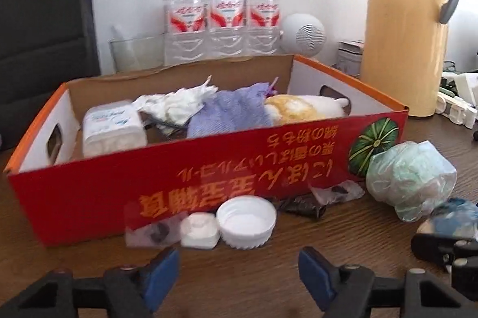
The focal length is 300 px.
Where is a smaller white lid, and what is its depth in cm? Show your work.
Pixel: (200, 231)
Edges: (179, 230), (218, 230)
Size in pixels = 218 - 179 = 39 px
Physical size: about 2.7 cm
Depth = focal length * physical size / size in pixels = 300 * 2.7 / 39 = 20.8 cm
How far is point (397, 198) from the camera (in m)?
0.214
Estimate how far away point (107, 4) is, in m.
0.395
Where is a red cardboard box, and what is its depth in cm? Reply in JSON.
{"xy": [200, 182], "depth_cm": 21.0}
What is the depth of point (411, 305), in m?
0.069
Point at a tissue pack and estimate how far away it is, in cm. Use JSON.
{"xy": [113, 130], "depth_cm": 27.2}
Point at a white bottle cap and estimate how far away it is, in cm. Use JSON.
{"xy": [246, 221], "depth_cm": 20.8}
